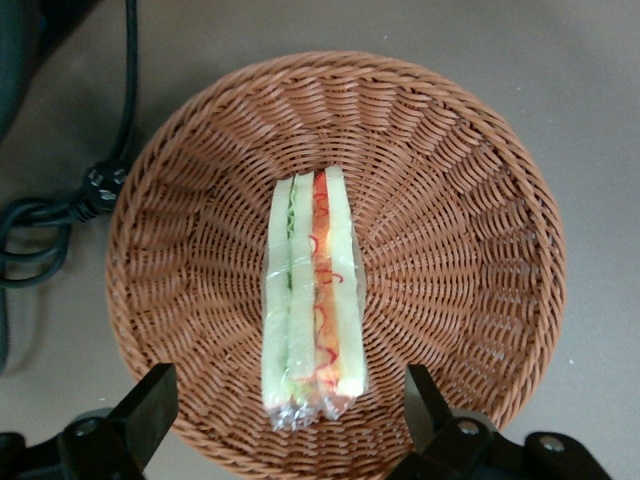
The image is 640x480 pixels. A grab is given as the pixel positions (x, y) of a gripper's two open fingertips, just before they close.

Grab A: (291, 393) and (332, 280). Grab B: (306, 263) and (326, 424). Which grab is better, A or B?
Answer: B

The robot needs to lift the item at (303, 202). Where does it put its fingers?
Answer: [[234, 341], [395, 325]]

